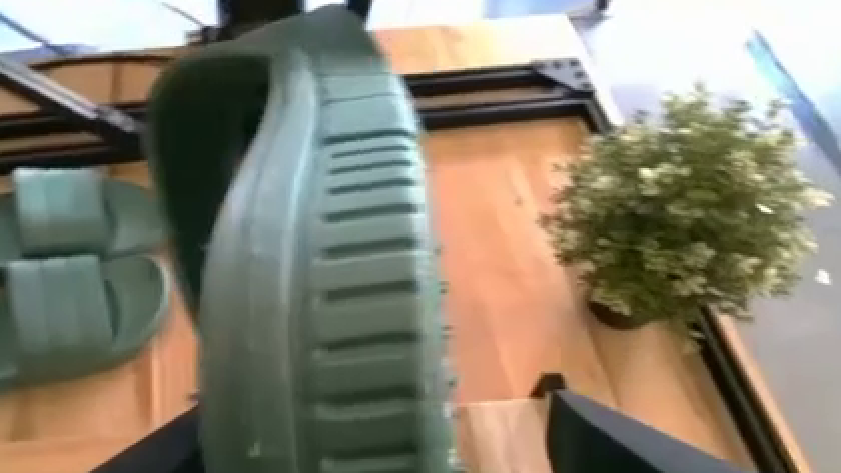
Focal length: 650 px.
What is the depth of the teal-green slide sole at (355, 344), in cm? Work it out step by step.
Physical size ~ 2.8 cm
Opposite edges: (200, 372), (445, 328)
Size in the image = sqrt((445 - 200)**2 + (372 - 328)**2) = 249 px
Distance from the camera = focal length * physical size / size in the image = 650 * 2.8 / 249 = 7.3 cm
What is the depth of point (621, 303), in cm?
48.4
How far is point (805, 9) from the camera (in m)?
2.355
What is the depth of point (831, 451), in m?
1.468
